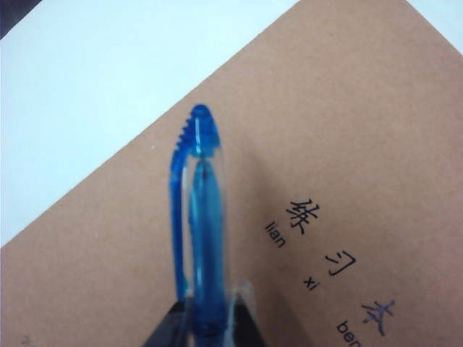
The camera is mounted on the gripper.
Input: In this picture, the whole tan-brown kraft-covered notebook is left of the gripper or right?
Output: right
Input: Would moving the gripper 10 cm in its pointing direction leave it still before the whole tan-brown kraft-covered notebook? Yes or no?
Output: No.
